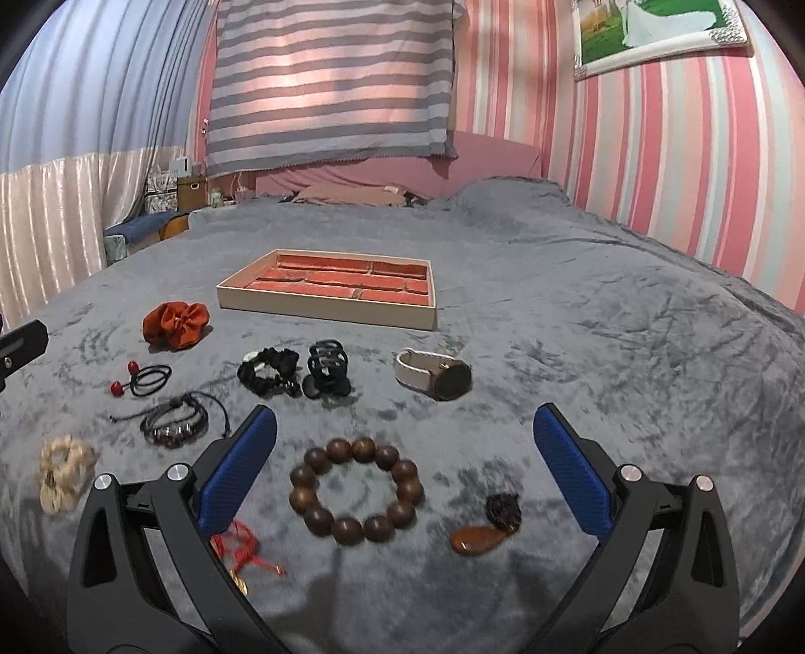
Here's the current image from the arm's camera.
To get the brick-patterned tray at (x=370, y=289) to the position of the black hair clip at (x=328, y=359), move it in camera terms 1.0 cm left, 8.9 cm down and 27.2 cm back.
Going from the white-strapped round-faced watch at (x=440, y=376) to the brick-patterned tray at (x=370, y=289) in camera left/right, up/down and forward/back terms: 9.2 cm left, 10.6 cm up and 24.9 cm forward.
